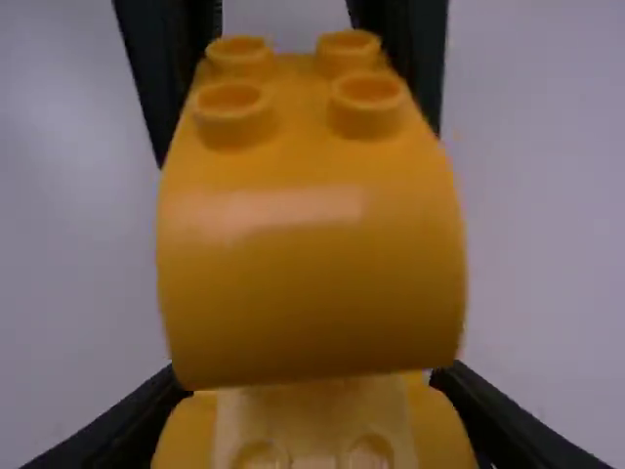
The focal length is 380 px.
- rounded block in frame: Yes
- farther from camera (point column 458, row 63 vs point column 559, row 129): Point column 458, row 63
